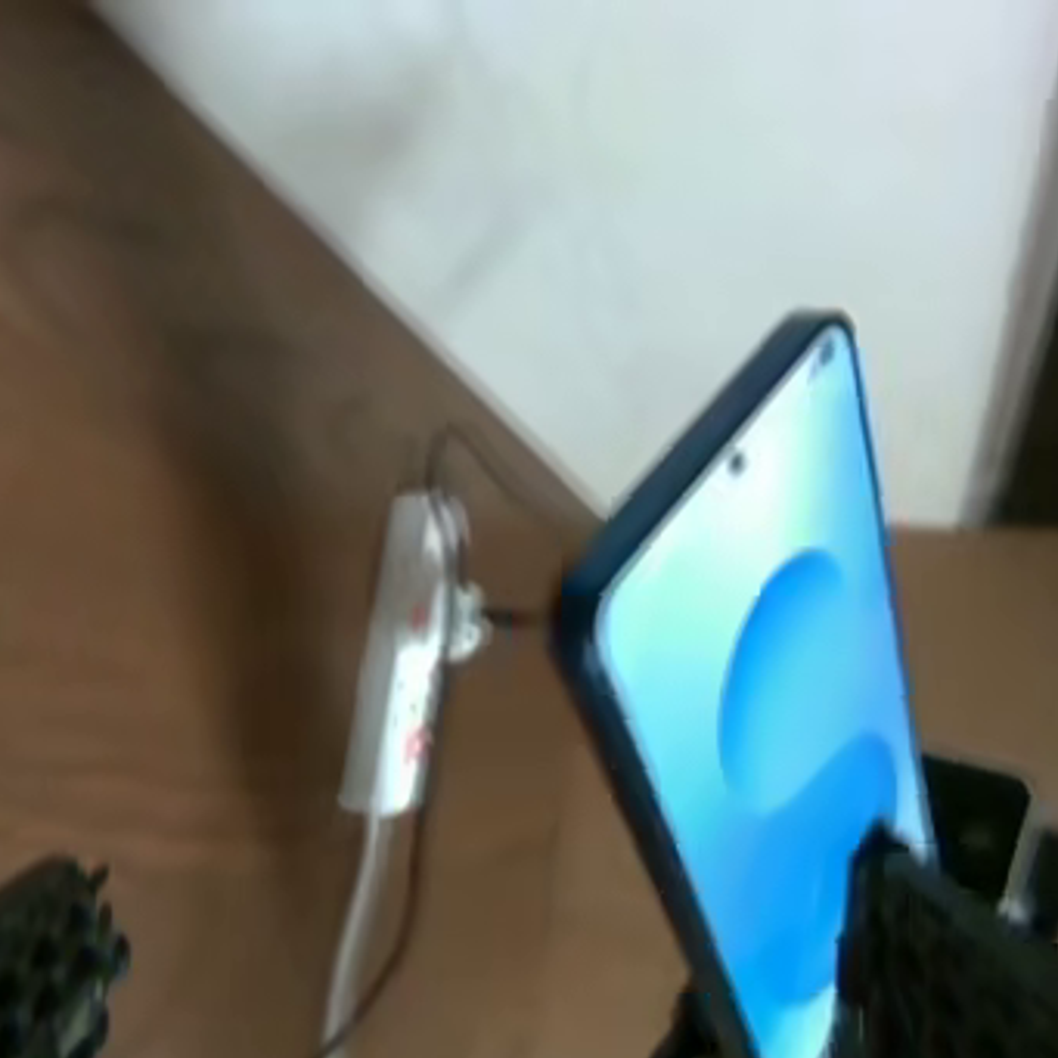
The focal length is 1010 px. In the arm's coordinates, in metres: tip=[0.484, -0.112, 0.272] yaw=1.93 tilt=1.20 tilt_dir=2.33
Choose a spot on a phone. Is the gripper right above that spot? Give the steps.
Phone: at (727, 653)
Where the gripper would land: left of the picture
Offset right in the picture ≈ 0.065 m
Offset up in the picture ≈ 0.016 m
Picture right, in the arm's axes = (cos(yaw), sin(yaw)) = (cos(1.93), sin(1.93)) = (-0.352, 0.936)
Picture up, in the arm's axes = (-sin(yaw), cos(yaw)) = (-0.936, -0.352)
Move = offset right × picture right + offset up × picture up = 0.065 × (-0.352, 0.936) + 0.016 × (-0.936, -0.352) = (-0.038, 0.055) m
New position = tip + move = (0.484, -0.112) + (-0.038, 0.055) = (0.446, -0.057) m
Length of the move = √((-0.038)² + 0.055²) = 0.067 m
Lined up (within 0.02 m)? 0.067 ≥ 0.02, so no
